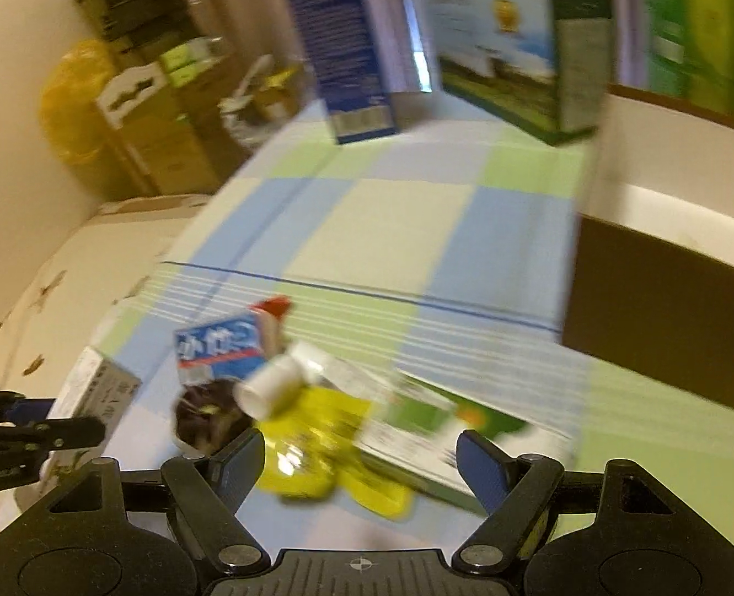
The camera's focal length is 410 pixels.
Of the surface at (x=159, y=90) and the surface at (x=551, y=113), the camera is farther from the surface at (x=159, y=90).
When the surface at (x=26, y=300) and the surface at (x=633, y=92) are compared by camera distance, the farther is the surface at (x=26, y=300).
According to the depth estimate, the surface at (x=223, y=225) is five hundred six millimetres from the camera.
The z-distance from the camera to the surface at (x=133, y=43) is one thousand two hundred ninety-nine millimetres.
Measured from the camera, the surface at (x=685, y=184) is three hundred thirty-four millimetres away.
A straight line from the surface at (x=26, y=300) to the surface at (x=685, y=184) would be one thousand eight hundred twenty-seven millimetres long.
